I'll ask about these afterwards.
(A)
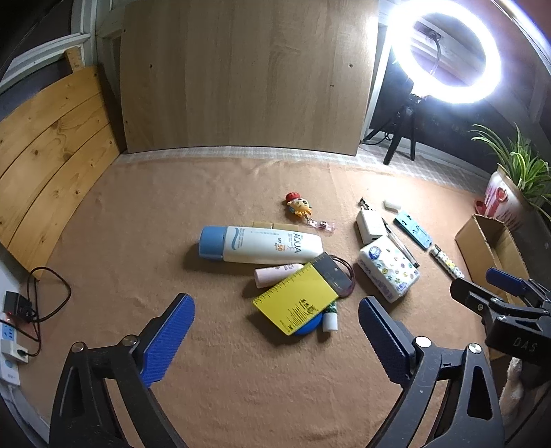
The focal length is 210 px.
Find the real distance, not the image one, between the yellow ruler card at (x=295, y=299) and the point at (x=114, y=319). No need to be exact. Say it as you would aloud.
Twenty-two centimetres.

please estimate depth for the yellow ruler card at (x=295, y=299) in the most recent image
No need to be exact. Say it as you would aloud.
Twenty-one centimetres.

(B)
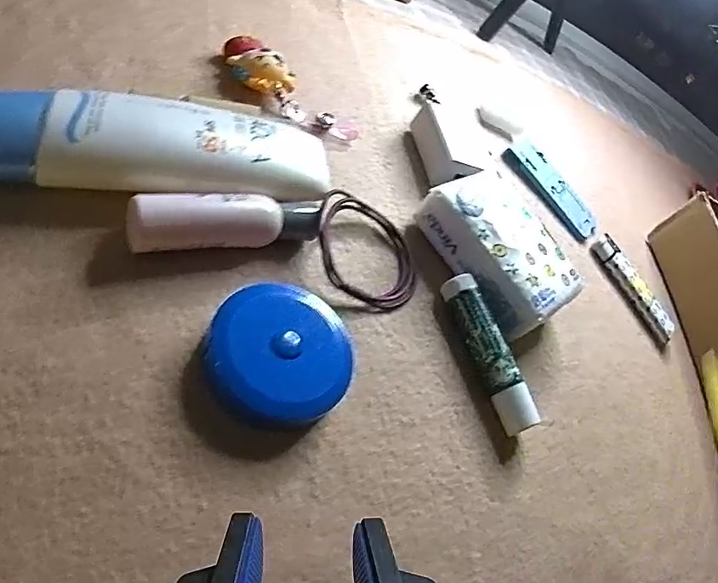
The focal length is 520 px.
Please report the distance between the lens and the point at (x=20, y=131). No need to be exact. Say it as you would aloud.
Fifteen centimetres.

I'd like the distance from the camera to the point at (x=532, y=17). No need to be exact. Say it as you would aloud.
Fifty-nine centimetres.

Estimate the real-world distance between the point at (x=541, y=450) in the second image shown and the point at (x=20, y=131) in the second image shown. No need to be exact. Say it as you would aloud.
Twenty-four centimetres.

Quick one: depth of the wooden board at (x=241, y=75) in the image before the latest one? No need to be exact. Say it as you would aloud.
Thirty-three centimetres.

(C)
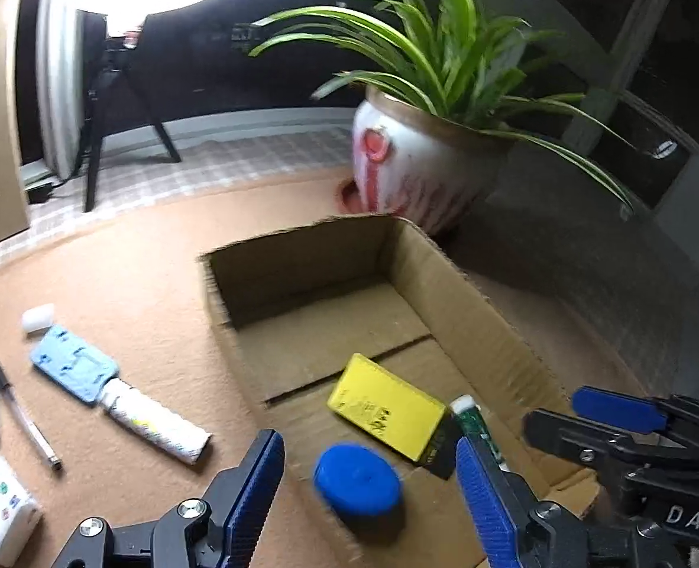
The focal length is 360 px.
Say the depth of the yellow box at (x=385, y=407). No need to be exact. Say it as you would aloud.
Twenty-three centimetres.

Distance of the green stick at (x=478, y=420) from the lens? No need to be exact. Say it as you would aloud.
Twenty-three centimetres.

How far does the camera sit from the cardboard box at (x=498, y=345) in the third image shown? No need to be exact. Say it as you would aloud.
Twenty-five centimetres.

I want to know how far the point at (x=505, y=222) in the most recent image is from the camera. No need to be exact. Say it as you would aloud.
Fifty centimetres.

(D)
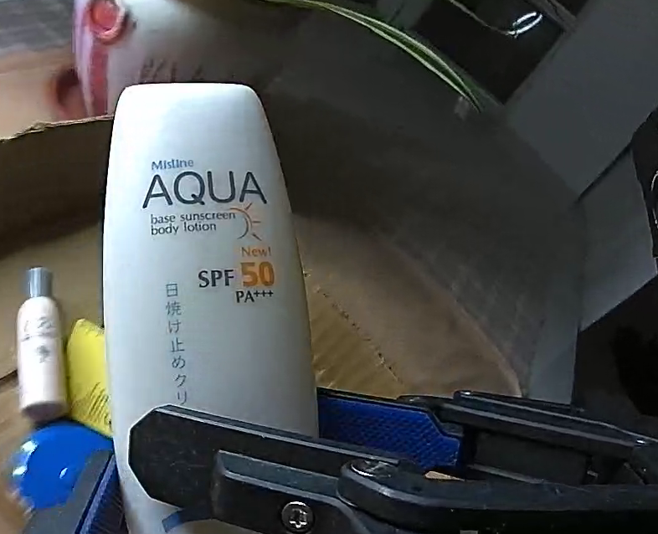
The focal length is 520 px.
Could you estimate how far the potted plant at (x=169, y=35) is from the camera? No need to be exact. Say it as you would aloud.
Twenty-seven centimetres.

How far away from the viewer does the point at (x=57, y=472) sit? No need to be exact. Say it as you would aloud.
Seventeen centimetres.

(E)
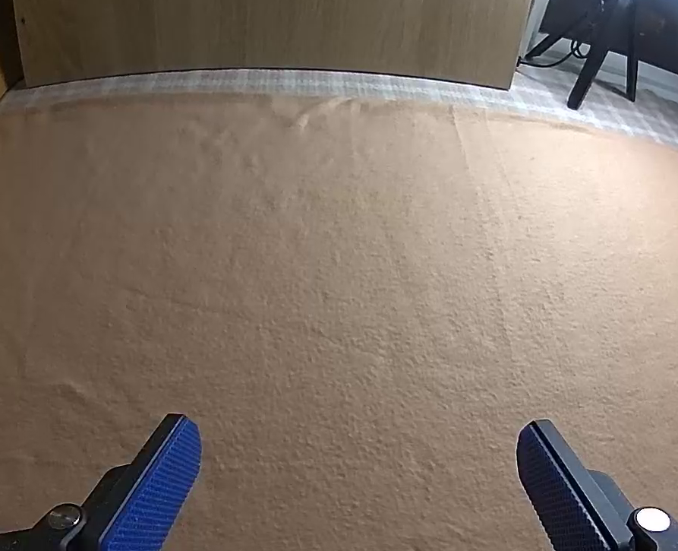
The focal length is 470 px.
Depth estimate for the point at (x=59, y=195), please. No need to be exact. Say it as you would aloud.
Thirty-two centimetres.

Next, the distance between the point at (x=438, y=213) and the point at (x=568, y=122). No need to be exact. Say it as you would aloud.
Twenty-four centimetres.

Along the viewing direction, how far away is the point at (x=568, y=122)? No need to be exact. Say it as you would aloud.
Forty-four centimetres.

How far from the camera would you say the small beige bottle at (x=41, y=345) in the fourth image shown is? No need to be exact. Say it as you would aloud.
Nineteen centimetres.

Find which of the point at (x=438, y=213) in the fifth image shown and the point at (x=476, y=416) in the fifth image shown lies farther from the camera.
The point at (x=438, y=213) in the fifth image shown.

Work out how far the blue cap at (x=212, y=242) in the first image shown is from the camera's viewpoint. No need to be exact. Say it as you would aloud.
Twenty-three centimetres.

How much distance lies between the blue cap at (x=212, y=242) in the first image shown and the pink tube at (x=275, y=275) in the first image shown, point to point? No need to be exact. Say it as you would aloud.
Eight centimetres.

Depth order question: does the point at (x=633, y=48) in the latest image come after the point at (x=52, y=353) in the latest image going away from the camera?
Yep.

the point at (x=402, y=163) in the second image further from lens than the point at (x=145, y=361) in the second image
Yep.

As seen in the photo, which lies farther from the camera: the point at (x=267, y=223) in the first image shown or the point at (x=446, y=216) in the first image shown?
The point at (x=446, y=216) in the first image shown.

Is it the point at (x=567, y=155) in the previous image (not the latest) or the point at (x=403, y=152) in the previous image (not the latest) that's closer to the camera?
The point at (x=403, y=152) in the previous image (not the latest).

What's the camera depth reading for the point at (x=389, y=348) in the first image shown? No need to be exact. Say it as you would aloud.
Seven centimetres.

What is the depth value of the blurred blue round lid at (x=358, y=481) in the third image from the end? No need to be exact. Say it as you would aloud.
Seventeen centimetres.

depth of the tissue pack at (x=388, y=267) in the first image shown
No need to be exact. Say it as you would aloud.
Twenty-two centimetres.

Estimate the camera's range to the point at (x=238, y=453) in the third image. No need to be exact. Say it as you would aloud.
Twenty centimetres.

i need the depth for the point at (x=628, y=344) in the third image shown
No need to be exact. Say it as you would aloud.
Thirty-eight centimetres.

